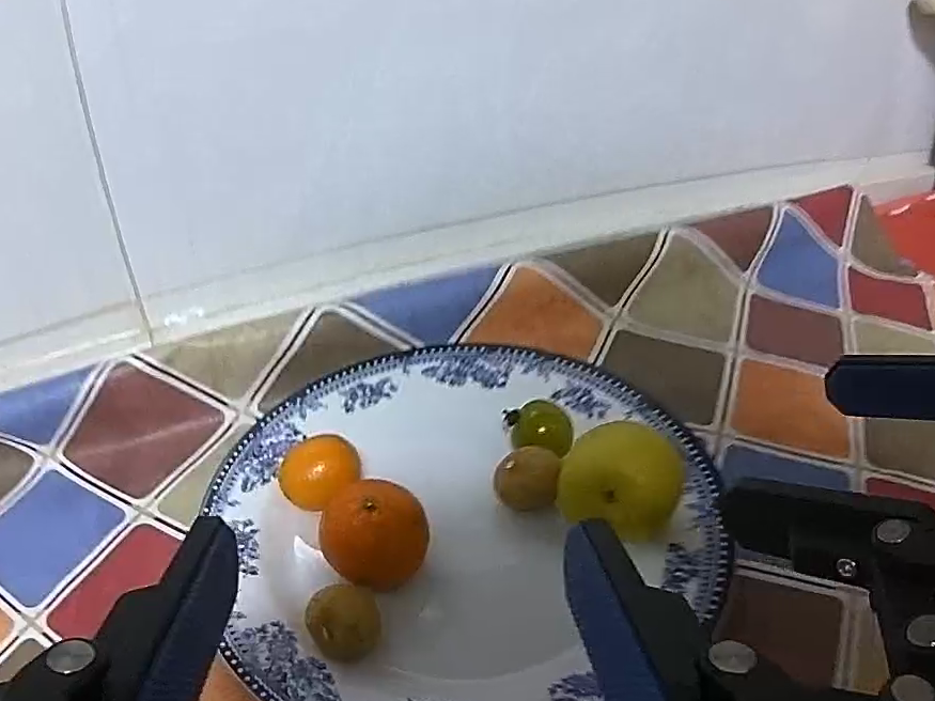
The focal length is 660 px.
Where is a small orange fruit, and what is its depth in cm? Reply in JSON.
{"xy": [375, 534], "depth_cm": 22.9}
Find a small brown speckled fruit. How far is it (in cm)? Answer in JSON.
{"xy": [345, 626], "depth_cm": 21.1}
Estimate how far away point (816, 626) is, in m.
0.204
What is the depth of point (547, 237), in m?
0.375
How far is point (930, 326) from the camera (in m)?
0.348
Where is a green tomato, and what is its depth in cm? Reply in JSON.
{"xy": [535, 424], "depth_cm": 28.1}
